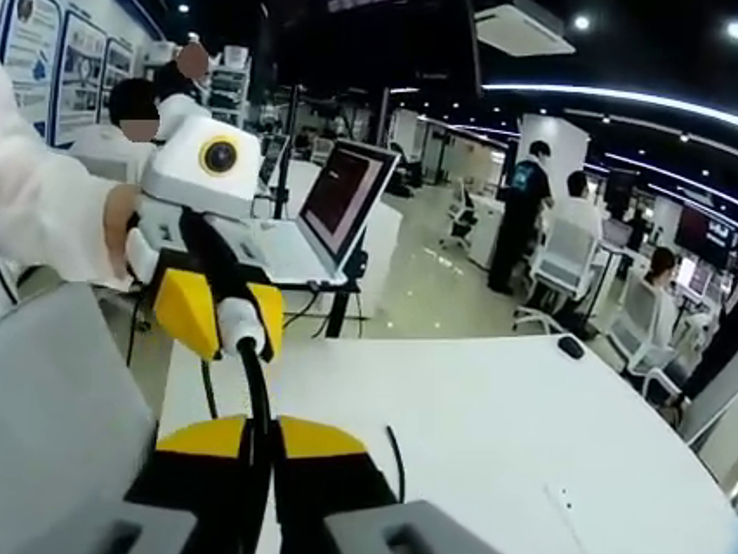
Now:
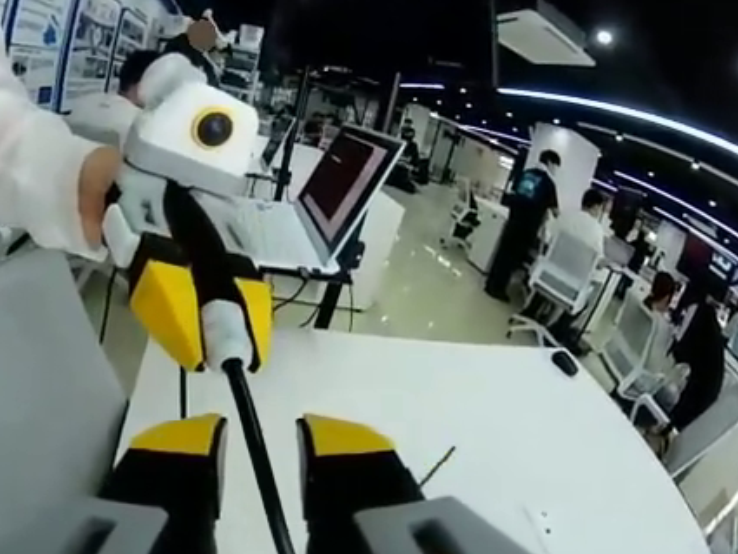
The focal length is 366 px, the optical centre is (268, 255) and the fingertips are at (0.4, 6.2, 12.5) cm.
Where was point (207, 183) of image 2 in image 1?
[219, 207]
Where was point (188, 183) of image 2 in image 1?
[201, 208]
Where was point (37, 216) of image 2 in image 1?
[64, 252]
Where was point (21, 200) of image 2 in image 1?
[48, 238]
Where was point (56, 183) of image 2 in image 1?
[80, 221]
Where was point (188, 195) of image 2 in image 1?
[202, 219]
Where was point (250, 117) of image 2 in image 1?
[254, 144]
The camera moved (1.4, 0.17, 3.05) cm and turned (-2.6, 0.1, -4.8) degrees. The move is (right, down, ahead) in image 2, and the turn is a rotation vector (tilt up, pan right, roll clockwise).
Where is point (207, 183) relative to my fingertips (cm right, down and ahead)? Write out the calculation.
Match in image 1: (219, 207)
Lens distortion: too large to triangulate
Depth ~ 23.0 cm
Right of the camera ~ -3.9 cm
Down from the camera ~ -4.7 cm
Offset = (right, down, depth) - fingertips = (-3.9, -4.7, 23.0) - (0.4, 6.2, 12.5) = (-4.3, -10.9, 10.5) cm
Would the fingertips close on that exact spot? no
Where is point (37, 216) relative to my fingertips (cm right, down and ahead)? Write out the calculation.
Match in image 1: (64, 252)
Lens distortion: too large to triangulate
Depth ~ 25.6 cm
Right of the camera ~ -19.0 cm
Down from the camera ~ -3.2 cm
Offset = (right, down, depth) - fingertips = (-19.0, -3.2, 25.6) - (0.4, 6.2, 12.5) = (-19.4, -9.4, 13.1) cm
Would the fingertips close on that exact spot? no
